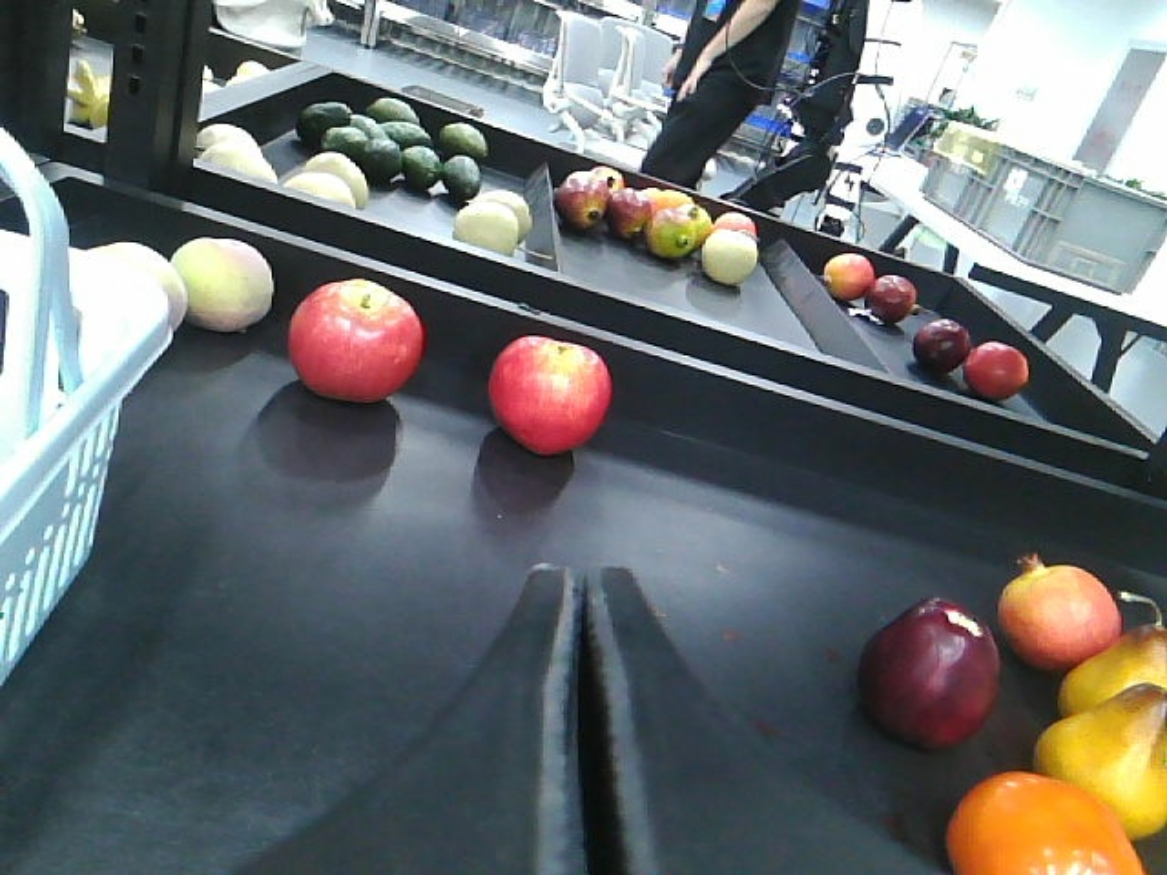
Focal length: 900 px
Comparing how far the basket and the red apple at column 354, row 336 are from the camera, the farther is the red apple.
